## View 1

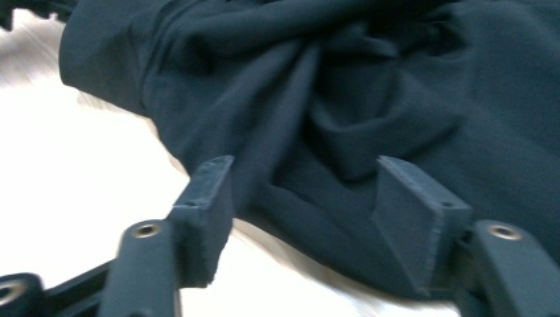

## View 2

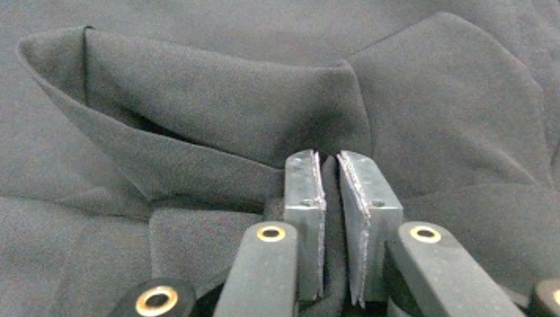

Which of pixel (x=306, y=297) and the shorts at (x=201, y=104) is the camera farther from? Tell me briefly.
Farther: the shorts at (x=201, y=104)
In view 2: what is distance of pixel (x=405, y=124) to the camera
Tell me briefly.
Approximately 0.127 metres.
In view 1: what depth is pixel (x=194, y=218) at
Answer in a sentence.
Pixel (x=194, y=218) sits about 0.069 metres away.
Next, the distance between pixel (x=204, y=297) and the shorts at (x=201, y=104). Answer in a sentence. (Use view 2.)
My estimate is 0.073 metres.
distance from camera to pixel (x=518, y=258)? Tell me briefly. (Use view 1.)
Maybe 0.056 metres.
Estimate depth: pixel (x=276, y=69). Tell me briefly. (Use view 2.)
Roughly 0.118 metres from the viewpoint.
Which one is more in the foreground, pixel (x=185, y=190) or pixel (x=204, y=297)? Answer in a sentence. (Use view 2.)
Pretty sure it's pixel (x=204, y=297).
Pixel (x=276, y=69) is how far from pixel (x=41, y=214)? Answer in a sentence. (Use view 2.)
I get 0.101 metres.
